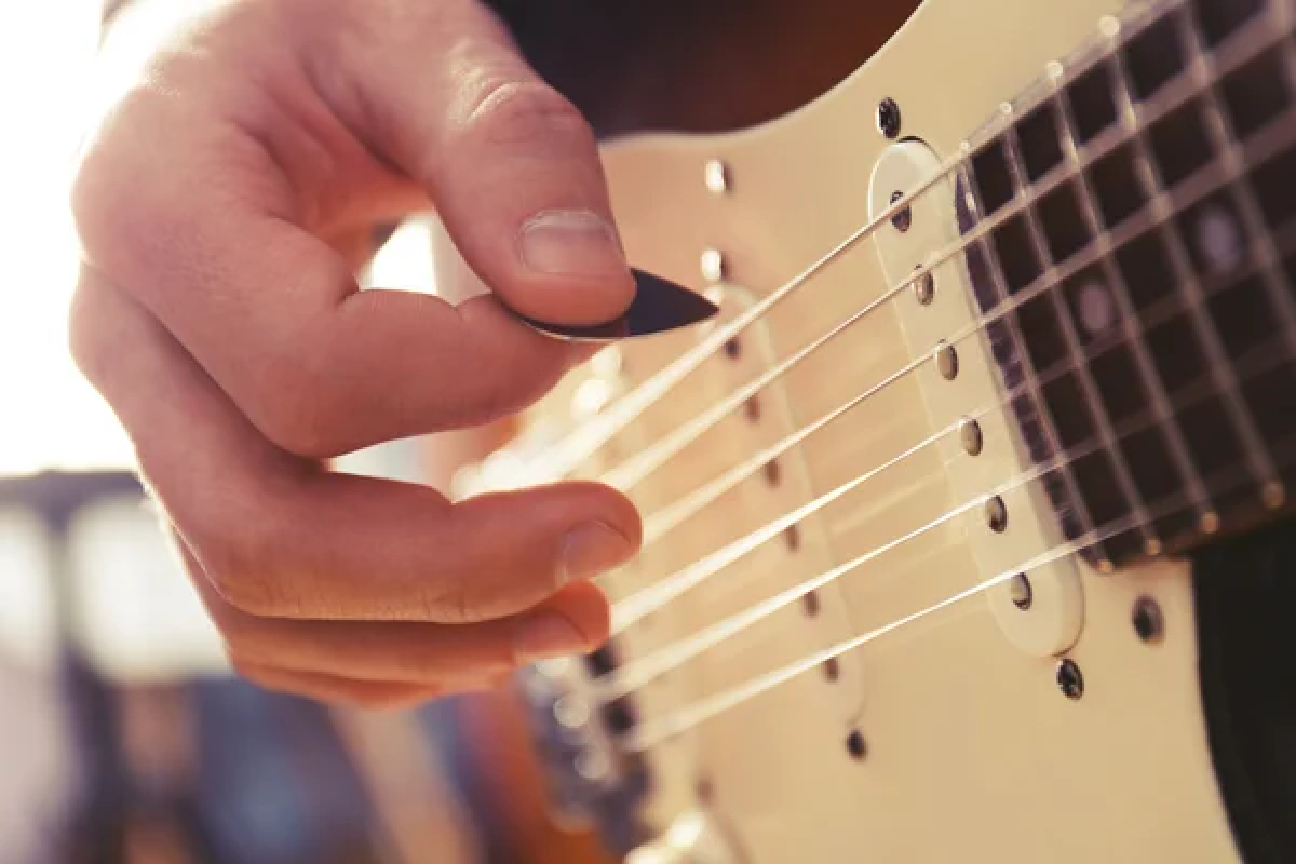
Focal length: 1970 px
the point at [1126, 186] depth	21.6 cm.
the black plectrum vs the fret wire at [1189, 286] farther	The black plectrum.
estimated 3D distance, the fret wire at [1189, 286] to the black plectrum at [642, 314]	8.0 cm.
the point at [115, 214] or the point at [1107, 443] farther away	The point at [115, 214].
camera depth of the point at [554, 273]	24.6 cm.
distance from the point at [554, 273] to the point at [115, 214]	6.8 cm.
